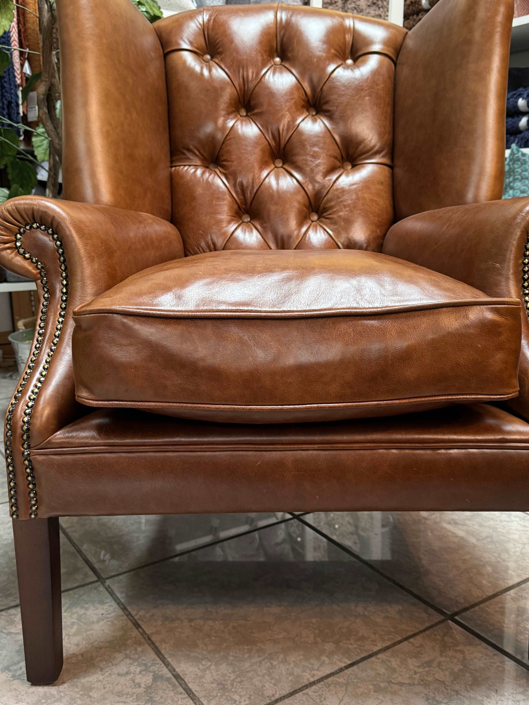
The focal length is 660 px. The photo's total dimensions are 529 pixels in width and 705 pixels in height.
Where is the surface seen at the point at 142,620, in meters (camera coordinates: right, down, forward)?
(-0.18, 0.39, 0.96)

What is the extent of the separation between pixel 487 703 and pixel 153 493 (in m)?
0.48

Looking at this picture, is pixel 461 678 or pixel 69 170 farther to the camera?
pixel 69 170

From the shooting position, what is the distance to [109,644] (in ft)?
2.97

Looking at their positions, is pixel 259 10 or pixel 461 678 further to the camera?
pixel 259 10

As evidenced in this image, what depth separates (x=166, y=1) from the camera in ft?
7.23

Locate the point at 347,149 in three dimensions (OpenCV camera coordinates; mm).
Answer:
(176, -430, 1393)

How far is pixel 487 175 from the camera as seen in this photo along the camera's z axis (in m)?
1.11

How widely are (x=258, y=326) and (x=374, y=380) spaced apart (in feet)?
0.47

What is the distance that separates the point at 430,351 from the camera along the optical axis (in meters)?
0.73

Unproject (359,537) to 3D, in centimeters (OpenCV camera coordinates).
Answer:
(17, 34, 120)

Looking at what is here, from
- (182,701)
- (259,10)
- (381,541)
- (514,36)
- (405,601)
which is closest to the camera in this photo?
(182,701)

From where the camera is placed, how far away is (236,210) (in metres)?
1.39

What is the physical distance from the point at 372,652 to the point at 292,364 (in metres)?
0.43

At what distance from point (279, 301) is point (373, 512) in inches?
25.3

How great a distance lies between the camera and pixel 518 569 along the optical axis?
1.09 m

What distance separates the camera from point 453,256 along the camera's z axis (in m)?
0.95

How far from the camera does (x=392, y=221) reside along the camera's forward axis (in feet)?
4.48

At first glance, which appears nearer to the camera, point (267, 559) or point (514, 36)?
point (267, 559)

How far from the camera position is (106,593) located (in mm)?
1031

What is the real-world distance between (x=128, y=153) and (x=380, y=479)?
28.3 inches

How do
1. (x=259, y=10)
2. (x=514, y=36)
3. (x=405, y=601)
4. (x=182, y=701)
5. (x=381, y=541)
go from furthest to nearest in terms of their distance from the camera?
(x=514, y=36) > (x=259, y=10) > (x=381, y=541) > (x=405, y=601) > (x=182, y=701)

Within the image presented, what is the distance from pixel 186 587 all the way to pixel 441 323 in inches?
23.7
